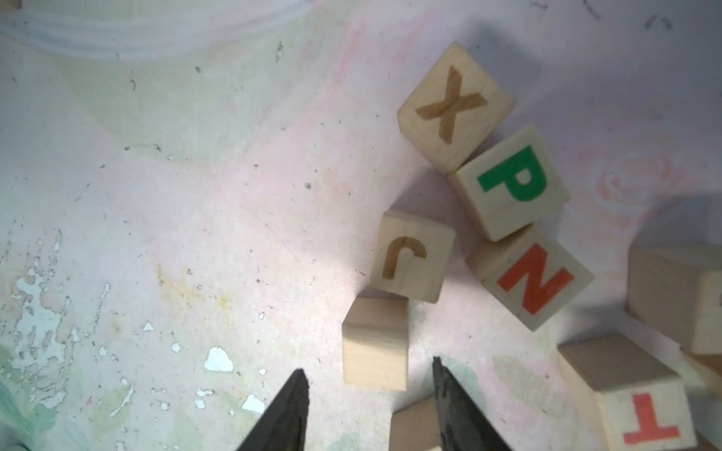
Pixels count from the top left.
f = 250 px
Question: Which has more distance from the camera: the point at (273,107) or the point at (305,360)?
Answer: the point at (305,360)

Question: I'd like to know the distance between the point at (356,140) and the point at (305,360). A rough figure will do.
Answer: approximately 12 centimetres

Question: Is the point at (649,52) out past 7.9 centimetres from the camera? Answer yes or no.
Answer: yes

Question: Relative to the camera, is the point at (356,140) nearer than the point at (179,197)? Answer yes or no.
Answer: yes

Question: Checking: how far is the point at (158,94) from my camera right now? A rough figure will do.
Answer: approximately 14 centimetres

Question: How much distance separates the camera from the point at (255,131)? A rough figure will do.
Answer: approximately 14 centimetres

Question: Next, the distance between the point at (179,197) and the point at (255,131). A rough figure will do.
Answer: approximately 6 centimetres

